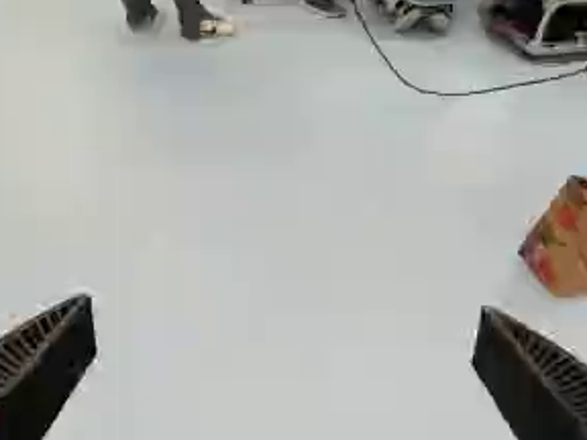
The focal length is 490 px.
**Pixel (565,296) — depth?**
About 4.2 ft

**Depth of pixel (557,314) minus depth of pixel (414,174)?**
About -1.4 ft

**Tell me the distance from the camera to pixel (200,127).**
About 6.0 ft

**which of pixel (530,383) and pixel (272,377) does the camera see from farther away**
Pixel (272,377)

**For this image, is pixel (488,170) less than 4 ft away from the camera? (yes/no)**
No

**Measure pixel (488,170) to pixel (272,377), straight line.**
About 3.6 ft

